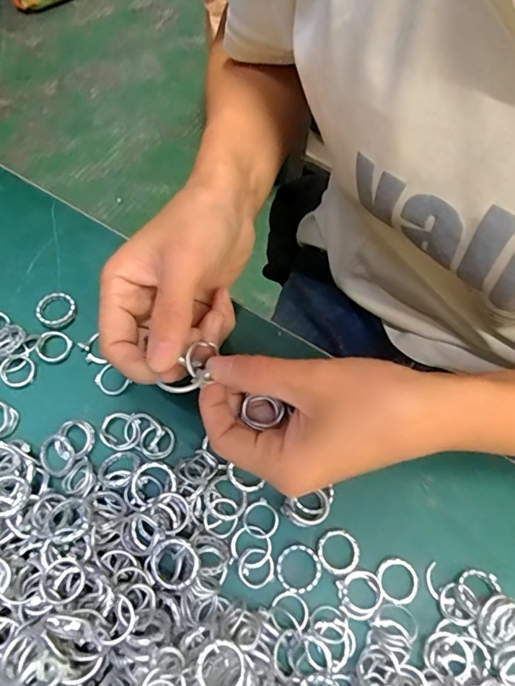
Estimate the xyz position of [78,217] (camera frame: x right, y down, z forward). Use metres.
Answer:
(-0.125, -0.087, 0.325)

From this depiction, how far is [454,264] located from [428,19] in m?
0.111

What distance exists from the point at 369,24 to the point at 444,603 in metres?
0.290

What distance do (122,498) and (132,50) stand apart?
5.105 ft

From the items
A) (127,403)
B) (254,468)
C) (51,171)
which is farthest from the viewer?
(51,171)

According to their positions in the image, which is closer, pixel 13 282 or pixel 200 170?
pixel 200 170

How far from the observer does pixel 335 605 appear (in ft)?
0.821

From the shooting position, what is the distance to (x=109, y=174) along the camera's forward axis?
1249 millimetres

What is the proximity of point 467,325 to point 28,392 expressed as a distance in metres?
0.289

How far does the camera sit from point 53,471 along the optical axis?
264 mm

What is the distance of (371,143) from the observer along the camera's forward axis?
234 mm

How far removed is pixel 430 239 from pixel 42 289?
240 millimetres

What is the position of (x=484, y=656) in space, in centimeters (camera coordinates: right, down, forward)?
(11.7, 16.1, 23.9)

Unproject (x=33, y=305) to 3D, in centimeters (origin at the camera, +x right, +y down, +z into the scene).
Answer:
(-14.4, -2.4, 29.8)

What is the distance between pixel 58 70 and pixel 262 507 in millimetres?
1553

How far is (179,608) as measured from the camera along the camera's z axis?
0.765 ft

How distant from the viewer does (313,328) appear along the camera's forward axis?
434 millimetres

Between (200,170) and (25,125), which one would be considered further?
(25,125)

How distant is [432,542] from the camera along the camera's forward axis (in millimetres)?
262

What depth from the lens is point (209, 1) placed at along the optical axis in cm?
91.0

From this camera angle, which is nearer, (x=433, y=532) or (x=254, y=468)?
(x=254, y=468)

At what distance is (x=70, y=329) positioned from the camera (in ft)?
0.974

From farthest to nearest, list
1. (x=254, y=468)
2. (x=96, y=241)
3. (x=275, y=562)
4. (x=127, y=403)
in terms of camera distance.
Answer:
1. (x=96, y=241)
2. (x=127, y=403)
3. (x=275, y=562)
4. (x=254, y=468)
